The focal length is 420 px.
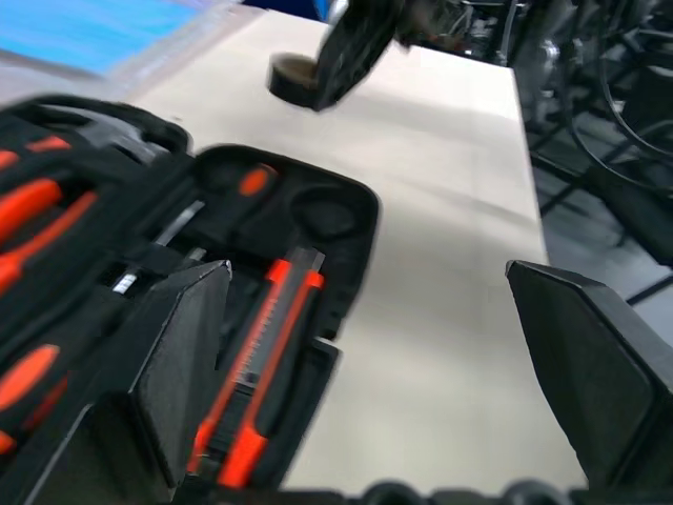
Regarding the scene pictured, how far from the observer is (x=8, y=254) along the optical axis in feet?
0.673

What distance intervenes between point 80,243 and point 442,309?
0.676 ft

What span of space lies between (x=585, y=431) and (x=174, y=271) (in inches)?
7.67

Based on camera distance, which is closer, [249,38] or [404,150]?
[404,150]

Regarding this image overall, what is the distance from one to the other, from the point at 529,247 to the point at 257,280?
211 mm

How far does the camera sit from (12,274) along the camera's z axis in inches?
7.62

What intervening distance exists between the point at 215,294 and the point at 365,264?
0.157 metres

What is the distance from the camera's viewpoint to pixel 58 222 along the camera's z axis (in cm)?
22.7

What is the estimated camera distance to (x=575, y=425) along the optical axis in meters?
0.074

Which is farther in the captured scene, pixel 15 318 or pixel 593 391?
pixel 15 318

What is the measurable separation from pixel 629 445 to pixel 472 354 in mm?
176

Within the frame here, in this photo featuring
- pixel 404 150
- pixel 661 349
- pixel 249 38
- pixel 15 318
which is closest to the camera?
pixel 661 349

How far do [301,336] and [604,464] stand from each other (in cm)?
15.2

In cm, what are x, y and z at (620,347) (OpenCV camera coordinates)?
(4.5, 1.5, 6.4)

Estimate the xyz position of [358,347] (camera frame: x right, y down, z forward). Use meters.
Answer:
(0.011, 0.050, 0.224)

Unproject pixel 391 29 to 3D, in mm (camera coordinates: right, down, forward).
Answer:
(33, -136, 248)

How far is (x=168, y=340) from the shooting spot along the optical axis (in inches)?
2.70

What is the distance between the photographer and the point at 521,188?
375mm

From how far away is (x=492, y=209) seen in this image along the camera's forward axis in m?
0.343

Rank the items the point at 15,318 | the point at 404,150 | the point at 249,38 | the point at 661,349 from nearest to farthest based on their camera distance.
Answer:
the point at 661,349 → the point at 15,318 → the point at 404,150 → the point at 249,38

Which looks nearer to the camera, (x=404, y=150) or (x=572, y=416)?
(x=572, y=416)

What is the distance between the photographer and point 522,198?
0.363 meters

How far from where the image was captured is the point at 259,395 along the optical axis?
17.9cm
